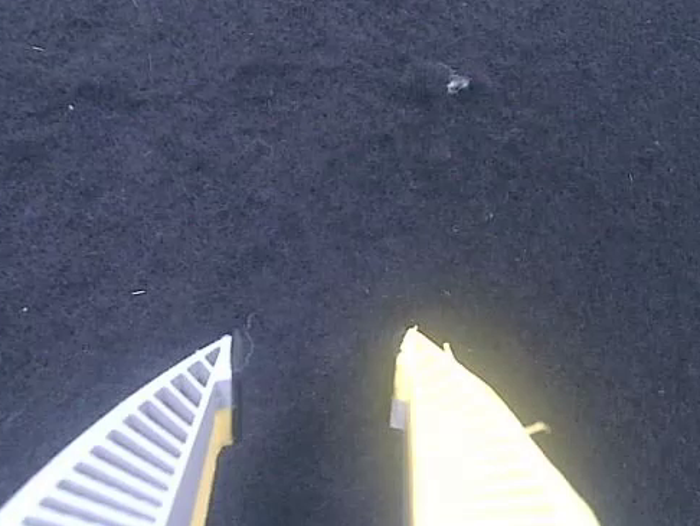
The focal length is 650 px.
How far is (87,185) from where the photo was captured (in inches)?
6.60

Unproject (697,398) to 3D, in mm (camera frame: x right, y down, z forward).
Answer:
(108, 42, 212)

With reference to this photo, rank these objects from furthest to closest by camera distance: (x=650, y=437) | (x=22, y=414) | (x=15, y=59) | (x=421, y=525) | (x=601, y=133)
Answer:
1. (x=601, y=133)
2. (x=650, y=437)
3. (x=15, y=59)
4. (x=22, y=414)
5. (x=421, y=525)

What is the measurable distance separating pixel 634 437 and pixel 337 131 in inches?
4.95

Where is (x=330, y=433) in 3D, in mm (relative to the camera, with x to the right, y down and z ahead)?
(-5, 44, 169)

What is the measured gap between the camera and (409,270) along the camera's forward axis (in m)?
0.191

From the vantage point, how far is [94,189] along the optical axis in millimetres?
168

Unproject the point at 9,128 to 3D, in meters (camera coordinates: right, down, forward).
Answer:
(-0.088, -0.035, 0.165)

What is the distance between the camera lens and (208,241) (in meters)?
0.174

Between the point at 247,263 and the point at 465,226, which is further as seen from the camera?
the point at 465,226

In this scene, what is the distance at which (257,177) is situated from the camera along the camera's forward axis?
0.603 ft

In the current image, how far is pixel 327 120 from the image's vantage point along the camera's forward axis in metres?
0.197

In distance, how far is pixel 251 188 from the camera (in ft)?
0.599

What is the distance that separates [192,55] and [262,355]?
0.090 metres

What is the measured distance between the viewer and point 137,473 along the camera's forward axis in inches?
3.63

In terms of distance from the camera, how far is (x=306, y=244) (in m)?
0.182

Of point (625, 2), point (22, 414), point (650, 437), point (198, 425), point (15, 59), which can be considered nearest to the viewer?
point (198, 425)

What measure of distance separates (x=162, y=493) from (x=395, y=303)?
107 mm

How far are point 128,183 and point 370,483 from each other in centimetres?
10.1

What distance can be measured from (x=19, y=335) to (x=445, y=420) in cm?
10.4

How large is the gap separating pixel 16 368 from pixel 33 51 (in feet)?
0.282

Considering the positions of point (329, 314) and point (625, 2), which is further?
point (625, 2)

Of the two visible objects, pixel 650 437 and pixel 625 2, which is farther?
pixel 625 2
